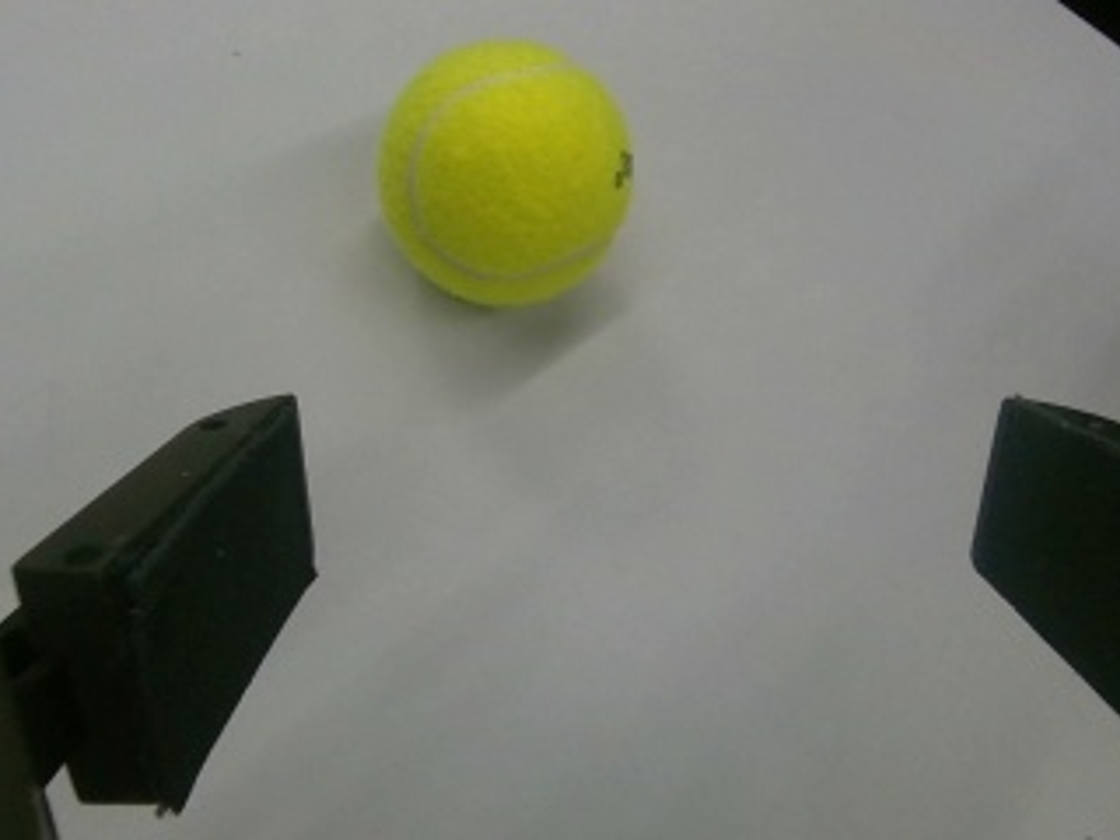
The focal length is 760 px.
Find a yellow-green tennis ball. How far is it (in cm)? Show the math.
Location: (505, 155)
Edges: (379, 175), (631, 175)
Apparent size = 631 − 379 = 252 px
True size ≈ 6.1 cm
Depth = focal length × true size / apparent size = 760 × 6.1 / 252 = 18.4 cm
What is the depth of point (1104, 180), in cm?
32.2
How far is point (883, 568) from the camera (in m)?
0.216
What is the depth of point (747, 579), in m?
0.204
